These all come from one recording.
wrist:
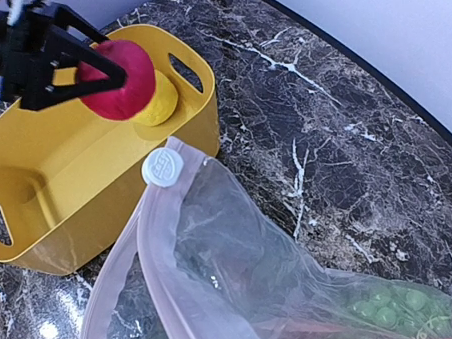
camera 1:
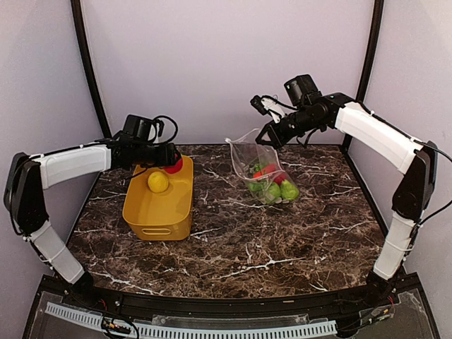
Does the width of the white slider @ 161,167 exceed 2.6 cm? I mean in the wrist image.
no
